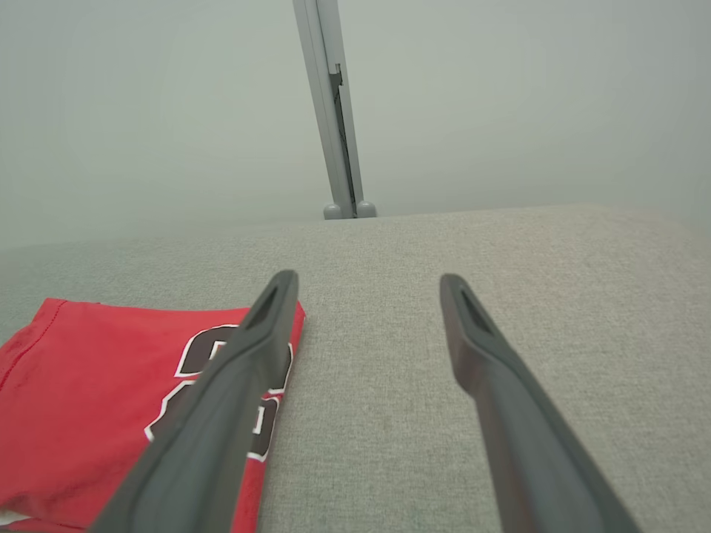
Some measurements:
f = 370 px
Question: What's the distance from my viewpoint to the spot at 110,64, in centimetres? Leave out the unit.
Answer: 63

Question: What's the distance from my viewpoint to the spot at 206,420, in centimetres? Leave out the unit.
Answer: 6

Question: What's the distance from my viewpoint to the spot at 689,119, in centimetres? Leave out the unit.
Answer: 55

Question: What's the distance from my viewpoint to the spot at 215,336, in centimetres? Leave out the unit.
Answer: 25

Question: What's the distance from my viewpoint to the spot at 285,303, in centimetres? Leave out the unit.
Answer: 9

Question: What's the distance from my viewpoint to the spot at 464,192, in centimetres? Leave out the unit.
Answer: 69

